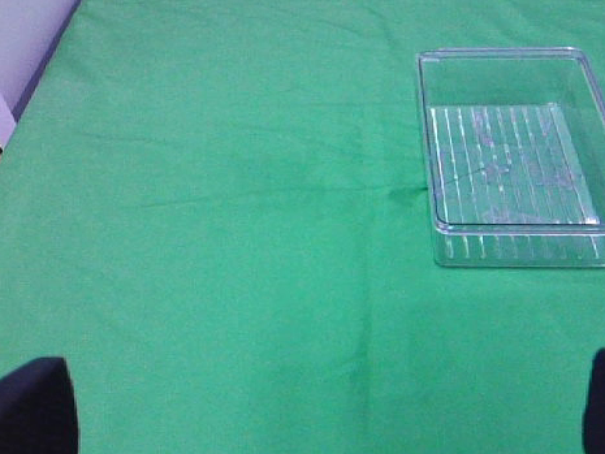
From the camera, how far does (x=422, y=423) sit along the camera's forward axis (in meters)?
0.367

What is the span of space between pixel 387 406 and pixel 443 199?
0.560ft

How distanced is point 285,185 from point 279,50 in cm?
17.6

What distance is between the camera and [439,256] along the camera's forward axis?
0.443 meters

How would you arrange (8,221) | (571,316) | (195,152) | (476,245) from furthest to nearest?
(195,152), (8,221), (476,245), (571,316)

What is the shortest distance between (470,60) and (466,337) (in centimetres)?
24.0

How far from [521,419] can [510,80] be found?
0.290 m

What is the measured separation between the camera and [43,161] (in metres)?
0.522

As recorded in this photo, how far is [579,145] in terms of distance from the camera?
50.4 centimetres

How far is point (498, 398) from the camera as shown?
37.5 cm

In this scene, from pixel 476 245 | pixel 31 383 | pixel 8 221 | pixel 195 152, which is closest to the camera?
pixel 31 383

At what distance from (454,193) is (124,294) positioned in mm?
249

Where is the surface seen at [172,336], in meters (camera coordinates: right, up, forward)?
(-0.083, -0.070, 0.413)

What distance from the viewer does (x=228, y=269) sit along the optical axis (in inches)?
17.51

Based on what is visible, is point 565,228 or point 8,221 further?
point 8,221

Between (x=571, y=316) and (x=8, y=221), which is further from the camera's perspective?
(x=8, y=221)

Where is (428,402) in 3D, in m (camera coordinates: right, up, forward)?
(0.074, -0.103, 0.375)

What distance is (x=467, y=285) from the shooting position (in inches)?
16.79

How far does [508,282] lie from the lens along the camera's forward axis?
0.426 m

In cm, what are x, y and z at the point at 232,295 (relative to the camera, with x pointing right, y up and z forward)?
(-4.7, -4.6, 43.0)

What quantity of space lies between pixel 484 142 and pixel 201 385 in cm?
29.3

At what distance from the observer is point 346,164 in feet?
1.659

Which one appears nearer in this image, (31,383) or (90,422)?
(31,383)
